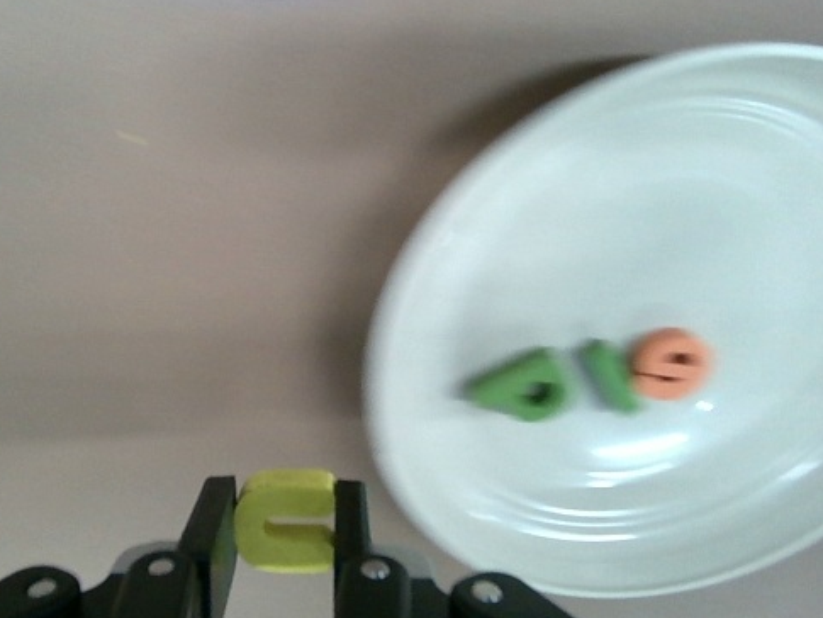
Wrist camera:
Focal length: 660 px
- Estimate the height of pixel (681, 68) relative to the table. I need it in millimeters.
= 24
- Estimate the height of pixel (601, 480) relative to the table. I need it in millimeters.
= 0
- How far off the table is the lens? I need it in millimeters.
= 196
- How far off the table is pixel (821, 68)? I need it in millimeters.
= 22
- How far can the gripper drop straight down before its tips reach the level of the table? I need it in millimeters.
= 69
